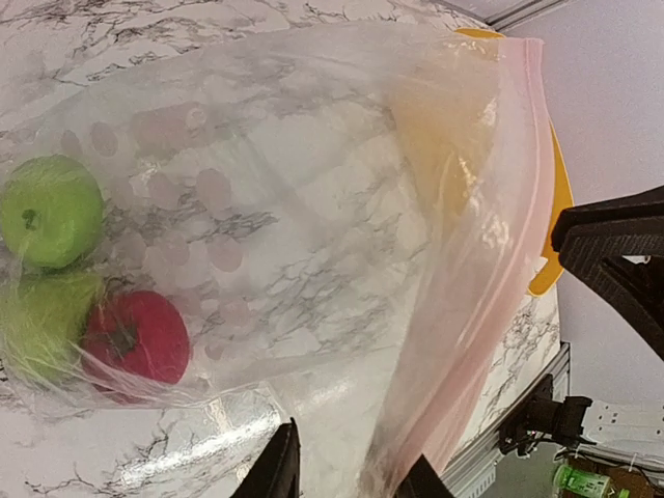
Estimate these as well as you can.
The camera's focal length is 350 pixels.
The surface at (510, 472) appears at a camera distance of 53.1 cm.
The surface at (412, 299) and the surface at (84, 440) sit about 36.4 cm from each other.
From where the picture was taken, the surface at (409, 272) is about 39.7 cm away.
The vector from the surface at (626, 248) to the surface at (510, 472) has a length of 65.8 cm.
